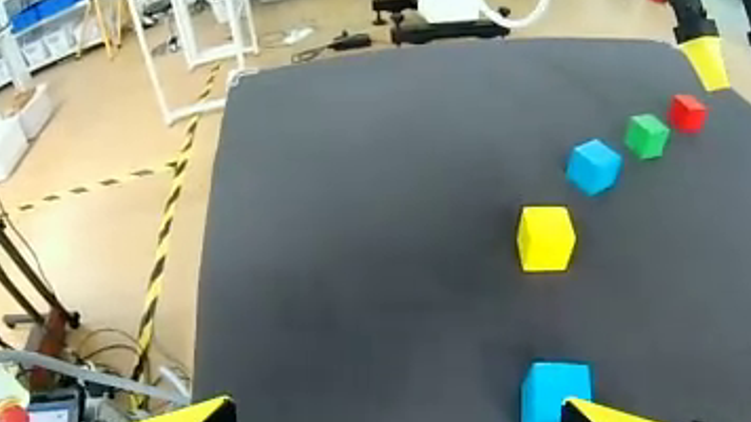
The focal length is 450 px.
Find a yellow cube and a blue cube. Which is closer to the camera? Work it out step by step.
Yellow cube: at (543, 226), depth: about 27.4 cm
Blue cube: at (595, 167), depth: about 32.3 cm
Compare the depths: 27.4 < 32.3
Answer: yellow cube
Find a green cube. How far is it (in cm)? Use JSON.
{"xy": [646, 136], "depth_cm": 36.0}
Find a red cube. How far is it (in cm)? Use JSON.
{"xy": [688, 114], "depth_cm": 39.5}
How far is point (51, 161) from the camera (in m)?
1.820
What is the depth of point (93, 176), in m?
1.688
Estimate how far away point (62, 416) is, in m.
0.584
